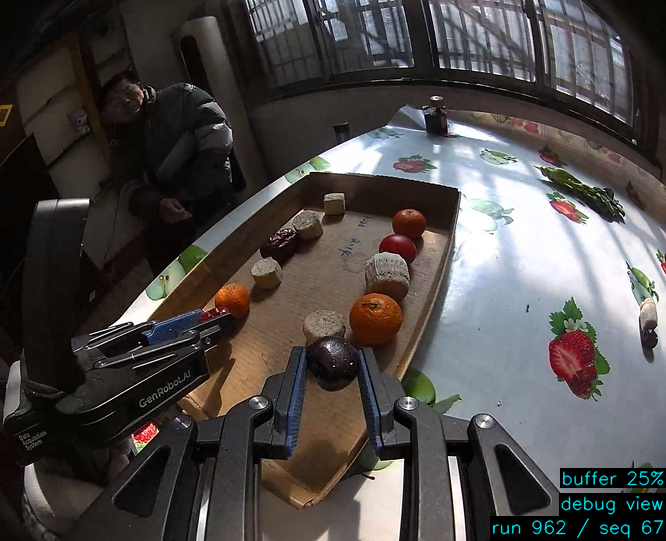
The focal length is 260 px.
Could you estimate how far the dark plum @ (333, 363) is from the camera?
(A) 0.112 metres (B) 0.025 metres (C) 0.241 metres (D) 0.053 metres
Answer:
A
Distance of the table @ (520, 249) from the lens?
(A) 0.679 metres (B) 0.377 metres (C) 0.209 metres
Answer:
C
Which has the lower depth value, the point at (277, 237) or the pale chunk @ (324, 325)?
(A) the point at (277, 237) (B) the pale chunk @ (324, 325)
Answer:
B
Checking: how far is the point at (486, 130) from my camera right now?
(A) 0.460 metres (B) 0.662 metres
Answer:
A
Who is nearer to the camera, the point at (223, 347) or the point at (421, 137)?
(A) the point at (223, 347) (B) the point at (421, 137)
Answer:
A
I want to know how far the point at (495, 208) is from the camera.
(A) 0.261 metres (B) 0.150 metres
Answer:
A
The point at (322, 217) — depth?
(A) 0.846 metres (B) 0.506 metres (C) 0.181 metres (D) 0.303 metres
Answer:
D
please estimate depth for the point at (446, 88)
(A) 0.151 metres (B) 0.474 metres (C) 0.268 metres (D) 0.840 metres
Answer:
D
